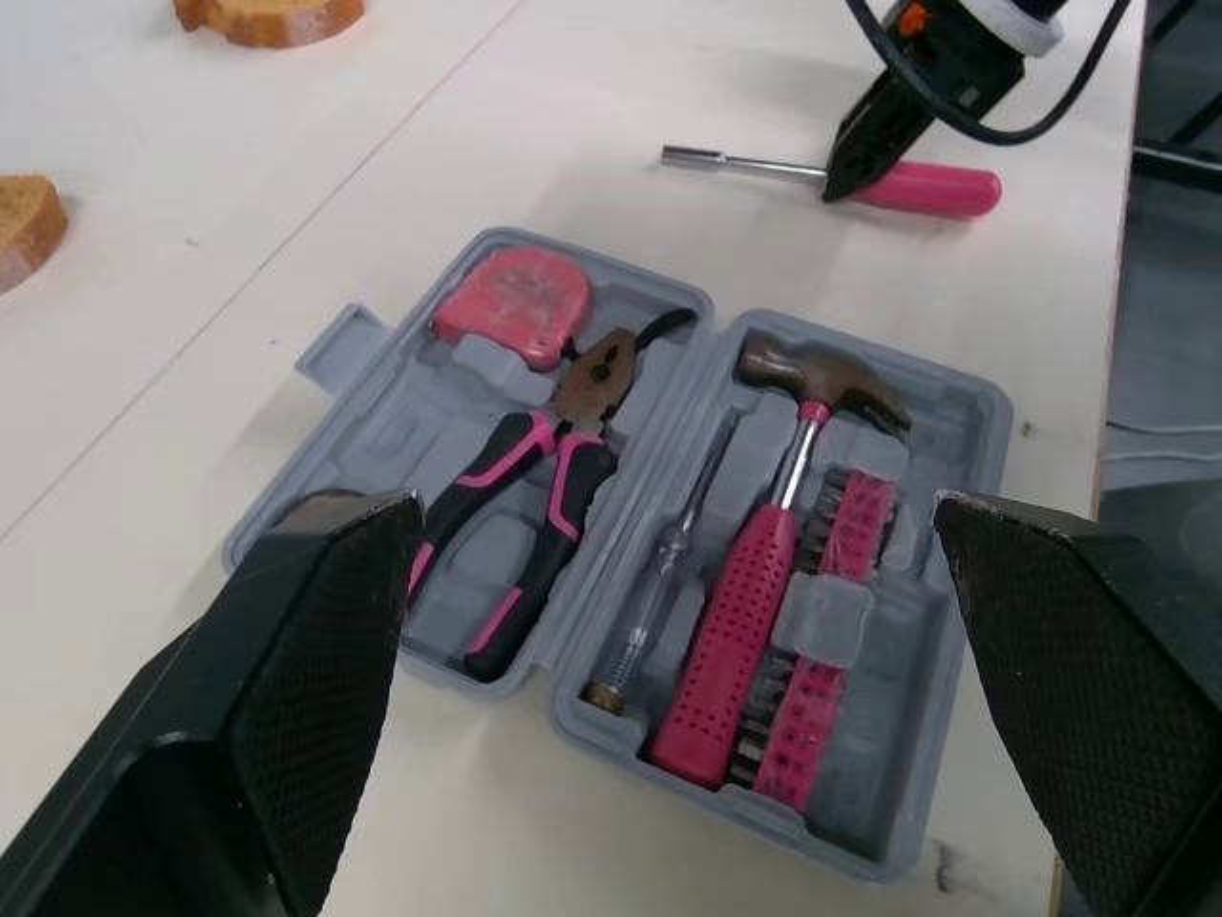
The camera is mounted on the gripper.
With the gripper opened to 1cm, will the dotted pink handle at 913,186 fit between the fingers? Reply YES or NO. NO.
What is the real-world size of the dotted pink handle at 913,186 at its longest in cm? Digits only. 6.2
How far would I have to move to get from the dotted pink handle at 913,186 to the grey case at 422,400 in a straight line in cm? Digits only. 27.0
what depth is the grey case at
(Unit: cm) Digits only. 31.8
